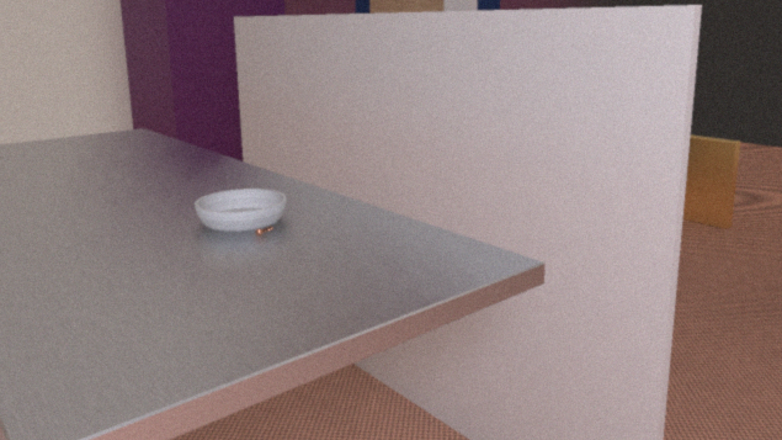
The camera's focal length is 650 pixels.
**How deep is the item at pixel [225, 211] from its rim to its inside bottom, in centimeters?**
2.8

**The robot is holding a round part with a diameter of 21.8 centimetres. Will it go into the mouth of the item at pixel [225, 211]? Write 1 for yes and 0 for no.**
0

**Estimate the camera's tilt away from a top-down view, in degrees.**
73

